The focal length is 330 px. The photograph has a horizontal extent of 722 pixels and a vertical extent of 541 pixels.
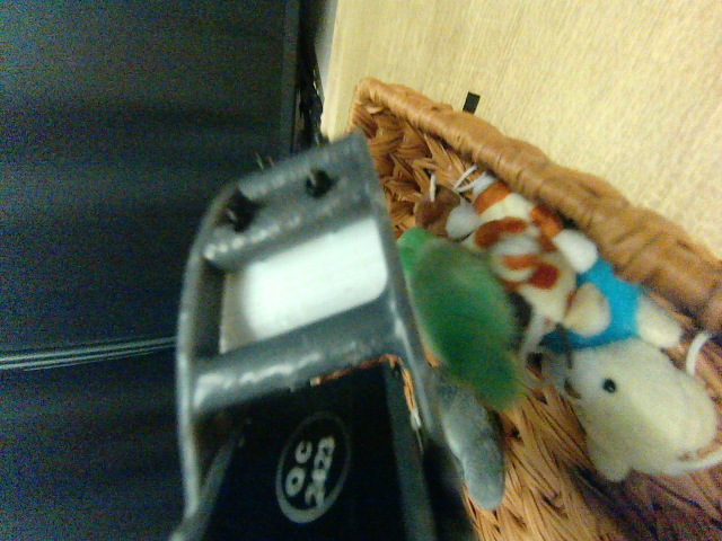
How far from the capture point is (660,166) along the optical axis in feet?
0.365

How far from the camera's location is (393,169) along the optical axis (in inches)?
9.02

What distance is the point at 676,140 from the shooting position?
0.106 m

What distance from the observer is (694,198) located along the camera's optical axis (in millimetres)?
102

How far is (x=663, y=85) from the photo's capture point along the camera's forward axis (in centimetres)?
10.8

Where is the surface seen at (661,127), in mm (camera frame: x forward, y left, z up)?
(110, -116, 41)

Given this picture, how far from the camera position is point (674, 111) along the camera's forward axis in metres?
0.106

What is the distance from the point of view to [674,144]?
4.20 inches

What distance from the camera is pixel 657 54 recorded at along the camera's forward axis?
109mm

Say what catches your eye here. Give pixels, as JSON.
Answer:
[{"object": "green toy", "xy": [457, 309]}, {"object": "toys", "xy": [633, 382]}]
